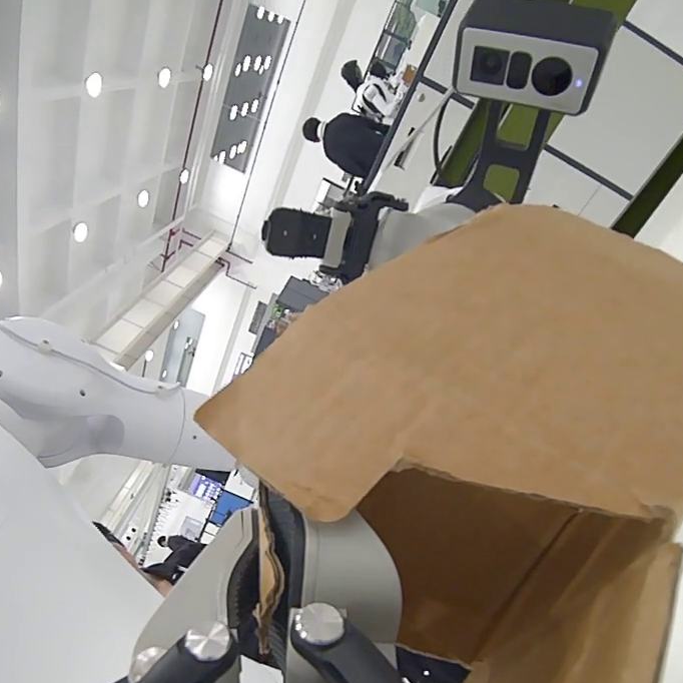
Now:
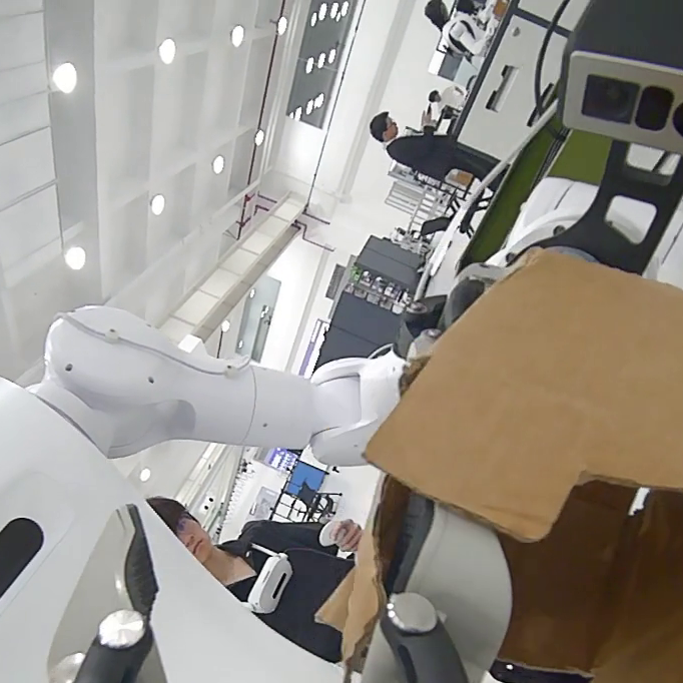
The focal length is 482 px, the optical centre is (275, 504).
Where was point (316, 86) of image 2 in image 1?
[240, 133]
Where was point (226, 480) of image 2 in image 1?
[149, 510]
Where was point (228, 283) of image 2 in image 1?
[152, 314]
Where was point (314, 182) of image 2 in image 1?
[238, 223]
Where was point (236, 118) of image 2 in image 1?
[162, 156]
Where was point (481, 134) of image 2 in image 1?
[392, 188]
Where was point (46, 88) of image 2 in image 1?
out of view
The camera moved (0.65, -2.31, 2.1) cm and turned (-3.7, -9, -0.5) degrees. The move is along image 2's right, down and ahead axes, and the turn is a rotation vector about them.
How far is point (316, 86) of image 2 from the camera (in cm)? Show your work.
Same point in image 1: (240, 133)
Lens distortion: too large to triangulate
Estimated depth ≈ 517.9 cm
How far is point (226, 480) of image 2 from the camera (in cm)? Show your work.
Same point in image 1: (149, 510)
Lens distortion: small
With the camera's turn undone = (149, 510) rotated by (3.7, 9, 0.5) degrees = (227, 478)
Parallax in y = 478 - 480 = -2 px, too small to triangulate
Estimated depth ≈ 509.3 cm
